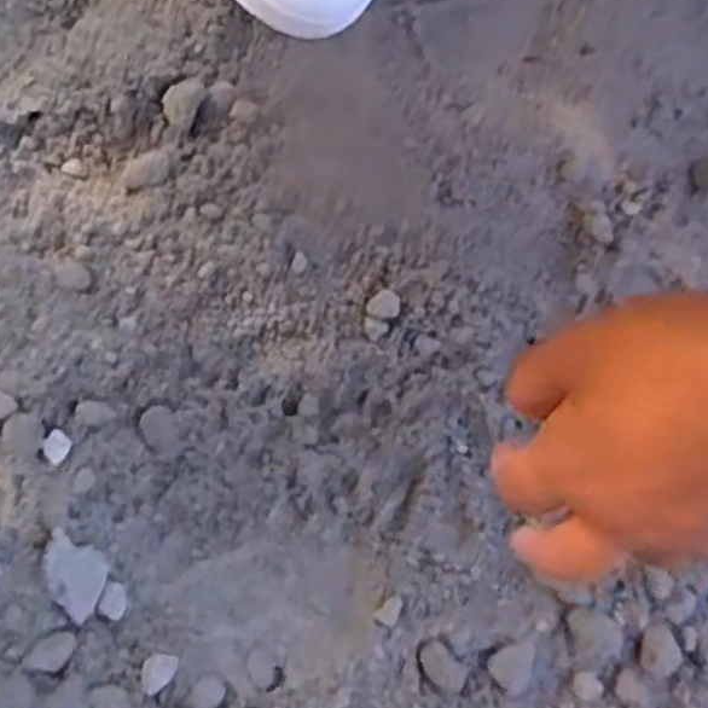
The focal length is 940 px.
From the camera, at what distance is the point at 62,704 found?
42.6 cm

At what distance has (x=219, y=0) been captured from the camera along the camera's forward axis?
0.465 meters

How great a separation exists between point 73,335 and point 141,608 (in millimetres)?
130

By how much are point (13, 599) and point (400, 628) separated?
0.175 m

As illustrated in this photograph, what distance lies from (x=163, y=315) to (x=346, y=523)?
5.17 inches

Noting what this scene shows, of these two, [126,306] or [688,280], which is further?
[688,280]

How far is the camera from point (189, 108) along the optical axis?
46.5 cm

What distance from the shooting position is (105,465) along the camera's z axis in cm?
45.1

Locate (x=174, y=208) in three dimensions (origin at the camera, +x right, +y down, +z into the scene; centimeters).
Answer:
(-9.0, -7.2, 45.7)

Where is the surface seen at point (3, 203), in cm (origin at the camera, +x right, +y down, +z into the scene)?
(-17.8, -7.5, 45.4)

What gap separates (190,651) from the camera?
447 millimetres

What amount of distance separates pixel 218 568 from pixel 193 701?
0.182 feet

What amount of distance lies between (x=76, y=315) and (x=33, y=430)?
0.189 feet

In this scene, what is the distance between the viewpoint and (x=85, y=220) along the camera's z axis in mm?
457

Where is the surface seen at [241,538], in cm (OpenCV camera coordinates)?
(-5.5, 8.5, 45.9)

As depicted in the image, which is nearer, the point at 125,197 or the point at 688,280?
the point at 125,197

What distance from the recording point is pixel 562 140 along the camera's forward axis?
0.494 metres

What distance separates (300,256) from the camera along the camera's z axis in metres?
0.470

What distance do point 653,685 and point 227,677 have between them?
192 mm

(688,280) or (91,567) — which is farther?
(688,280)

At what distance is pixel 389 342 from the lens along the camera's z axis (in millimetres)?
477
